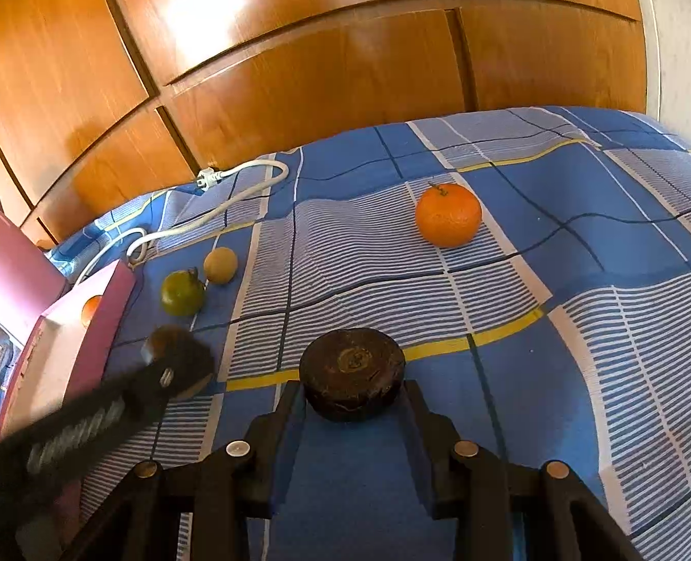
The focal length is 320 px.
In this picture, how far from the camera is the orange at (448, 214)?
Estimated at 161 mm.

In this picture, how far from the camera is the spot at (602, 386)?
Estimated at 84 mm.

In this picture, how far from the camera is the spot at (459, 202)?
Estimated at 161 mm.

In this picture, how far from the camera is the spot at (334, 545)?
Estimated at 82 mm.

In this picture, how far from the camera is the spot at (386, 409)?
Estimated at 119 mm.

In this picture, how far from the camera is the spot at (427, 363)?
Estimated at 130 mm.

